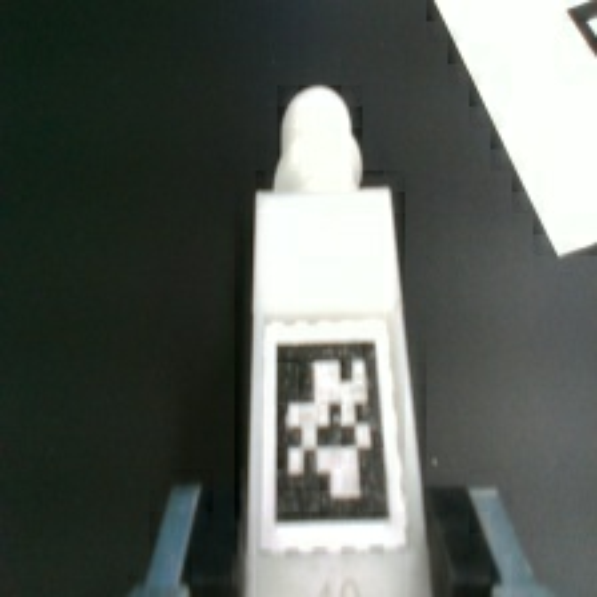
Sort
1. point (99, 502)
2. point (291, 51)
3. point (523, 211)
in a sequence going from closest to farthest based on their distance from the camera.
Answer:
point (99, 502) → point (523, 211) → point (291, 51)

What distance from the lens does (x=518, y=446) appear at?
0.361ft

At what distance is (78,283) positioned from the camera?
0.397 feet

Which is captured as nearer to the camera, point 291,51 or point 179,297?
point 179,297

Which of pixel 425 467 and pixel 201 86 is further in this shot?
pixel 201 86

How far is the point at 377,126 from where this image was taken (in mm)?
147

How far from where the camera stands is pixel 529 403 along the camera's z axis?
0.11m

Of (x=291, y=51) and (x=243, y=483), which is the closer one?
(x=243, y=483)

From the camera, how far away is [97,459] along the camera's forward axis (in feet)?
0.34

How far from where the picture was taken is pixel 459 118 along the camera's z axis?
0.15m

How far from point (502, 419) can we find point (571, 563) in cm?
2.4

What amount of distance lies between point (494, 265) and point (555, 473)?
38 millimetres

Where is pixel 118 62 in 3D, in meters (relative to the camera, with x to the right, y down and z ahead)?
(-0.066, -0.047, 0.152)

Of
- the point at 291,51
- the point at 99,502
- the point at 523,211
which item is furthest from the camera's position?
the point at 291,51

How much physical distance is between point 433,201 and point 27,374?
0.396 feet

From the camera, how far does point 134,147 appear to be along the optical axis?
0.14 m

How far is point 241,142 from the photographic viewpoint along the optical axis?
0.465 ft

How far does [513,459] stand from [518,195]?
0.05 metres

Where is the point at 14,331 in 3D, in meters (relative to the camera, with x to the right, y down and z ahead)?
(-0.079, 0.006, 0.115)

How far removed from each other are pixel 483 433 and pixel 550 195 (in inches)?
2.30

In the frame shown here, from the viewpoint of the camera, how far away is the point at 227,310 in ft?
0.39

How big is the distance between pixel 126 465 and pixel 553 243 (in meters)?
0.13

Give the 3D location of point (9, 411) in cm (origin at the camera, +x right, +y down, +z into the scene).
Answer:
(-7.5, 1.7, 10.8)
